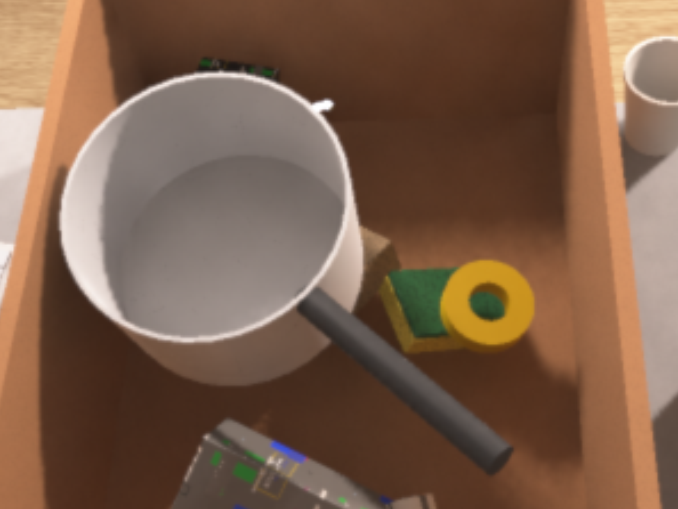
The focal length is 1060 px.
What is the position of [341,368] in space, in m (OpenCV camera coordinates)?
(0.002, 0.095, 0.876)

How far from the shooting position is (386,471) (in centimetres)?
82.4

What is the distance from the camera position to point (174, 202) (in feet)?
2.779

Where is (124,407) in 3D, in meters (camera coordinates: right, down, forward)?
(-0.179, 0.127, 0.877)

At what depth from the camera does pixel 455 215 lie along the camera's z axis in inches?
37.22

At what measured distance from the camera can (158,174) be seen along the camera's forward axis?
83.7 centimetres

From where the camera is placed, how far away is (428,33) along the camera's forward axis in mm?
913

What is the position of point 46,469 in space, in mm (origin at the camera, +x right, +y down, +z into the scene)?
(-199, 146, 716)

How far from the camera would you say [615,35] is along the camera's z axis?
2.178 metres

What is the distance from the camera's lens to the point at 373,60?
3.095 feet

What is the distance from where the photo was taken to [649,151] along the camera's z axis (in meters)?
0.957

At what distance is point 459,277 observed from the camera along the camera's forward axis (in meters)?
0.811

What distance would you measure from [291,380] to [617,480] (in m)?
0.316
